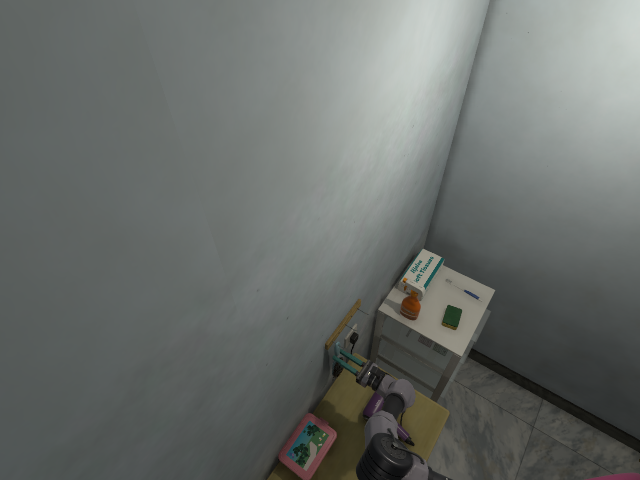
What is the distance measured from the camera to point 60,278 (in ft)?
1.411

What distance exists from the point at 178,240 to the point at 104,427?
0.304m

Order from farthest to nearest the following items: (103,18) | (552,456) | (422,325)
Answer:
(552,456), (422,325), (103,18)

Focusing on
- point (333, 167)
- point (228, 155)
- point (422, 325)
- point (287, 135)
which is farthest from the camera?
point (422, 325)

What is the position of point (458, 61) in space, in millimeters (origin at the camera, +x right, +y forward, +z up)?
(431, 1262, 555)

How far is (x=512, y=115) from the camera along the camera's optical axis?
56.87 inches

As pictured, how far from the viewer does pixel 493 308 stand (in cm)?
214.8

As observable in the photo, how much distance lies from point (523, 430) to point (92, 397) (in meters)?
2.407

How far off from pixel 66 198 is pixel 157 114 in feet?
0.420

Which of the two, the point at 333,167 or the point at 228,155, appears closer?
the point at 228,155

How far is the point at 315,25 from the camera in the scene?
1.976ft

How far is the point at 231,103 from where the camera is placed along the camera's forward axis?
52.8 centimetres

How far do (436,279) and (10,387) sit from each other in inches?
66.79

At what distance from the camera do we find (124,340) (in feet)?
1.812

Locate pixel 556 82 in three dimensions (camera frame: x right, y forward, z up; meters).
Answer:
(0.756, 1.296, 0.504)

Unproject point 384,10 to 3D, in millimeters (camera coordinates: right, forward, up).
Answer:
(120, 751, 425)

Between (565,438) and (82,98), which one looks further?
(565,438)

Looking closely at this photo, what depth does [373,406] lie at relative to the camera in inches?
61.31

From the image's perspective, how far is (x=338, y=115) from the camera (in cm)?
77.7

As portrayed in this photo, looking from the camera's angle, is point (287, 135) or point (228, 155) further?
point (287, 135)

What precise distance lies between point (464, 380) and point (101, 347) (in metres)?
2.372

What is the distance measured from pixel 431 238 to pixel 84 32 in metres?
1.911

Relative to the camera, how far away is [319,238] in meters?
0.955
